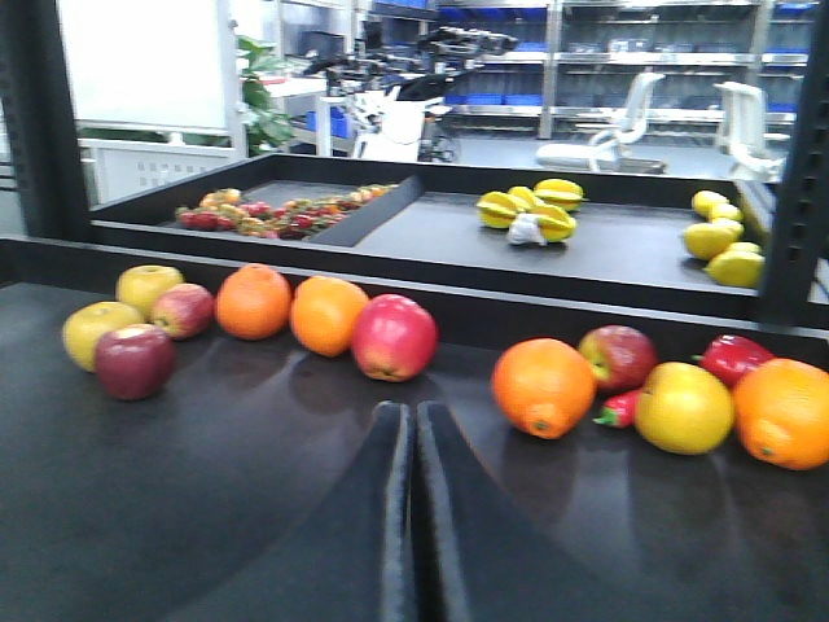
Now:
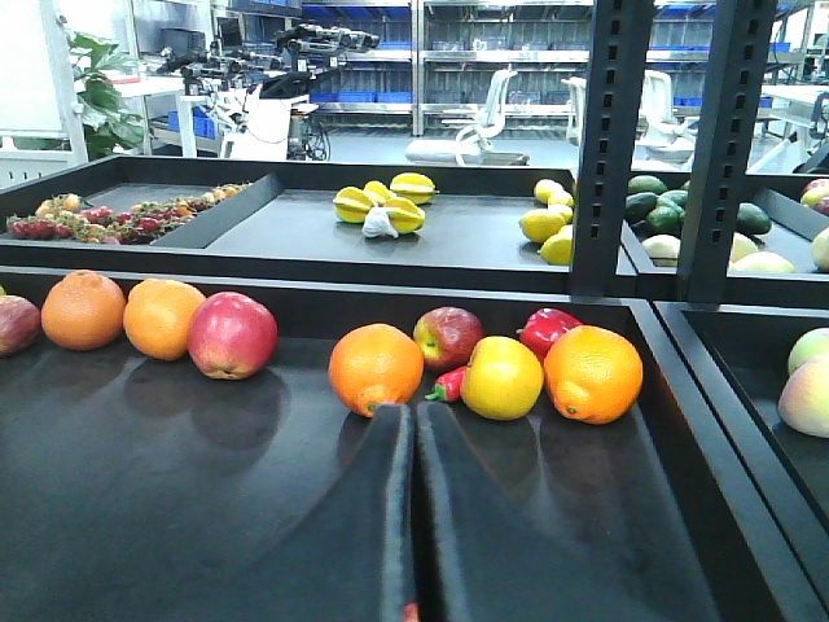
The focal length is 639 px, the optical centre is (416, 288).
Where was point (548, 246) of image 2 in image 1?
[718, 265]
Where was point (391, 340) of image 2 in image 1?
[563, 358]
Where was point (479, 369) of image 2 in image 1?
[662, 398]
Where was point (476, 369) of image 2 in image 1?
[657, 398]
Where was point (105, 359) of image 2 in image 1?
[270, 350]
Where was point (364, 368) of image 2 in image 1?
[533, 385]
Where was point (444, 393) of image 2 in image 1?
[616, 418]
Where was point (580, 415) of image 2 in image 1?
[776, 458]
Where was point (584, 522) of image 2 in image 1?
[789, 582]
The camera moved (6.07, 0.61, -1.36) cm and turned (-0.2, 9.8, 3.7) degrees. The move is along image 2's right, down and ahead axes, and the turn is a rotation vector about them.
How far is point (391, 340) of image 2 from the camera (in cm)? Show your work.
In image 1: (563, 358)
Lens distortion: small
With the camera's turn undone = (563, 358) rotated by (0.2, -9.8, -3.7) degrees = (455, 348)
Disparity in x = 455 − 391 = 64 px
Pixels from centre = 455 − 416 = 39 px
Depth = (focal length × move right − pixels from centre × move ahead) ÷ disparity = (639 × 6.07 − 39 × (-1.36)) ÷ 64 = (3878.73 − (-53.04)) ÷ 64 = 3931.77 ÷ 64 = 61.4 cm
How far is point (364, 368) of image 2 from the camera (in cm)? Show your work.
In image 1: (533, 385)
Lens distortion: small
With the camera's turn undone = (533, 385) rotated by (0.2, -9.8, -3.7) degrees = (428, 377)
Disparity in x = 428 − 364 = 64 px
Pixels from centre = 428 − 416 = 12 px
Depth = (focal length × move right − pixels from centre × move ahead) ÷ disparity = (639 × 6.07 − 12 × (-1.36)) ÷ 64 = (3878.73 − (-16.32)) ÷ 64 = 3895.05 ÷ 64 = 60.9 cm
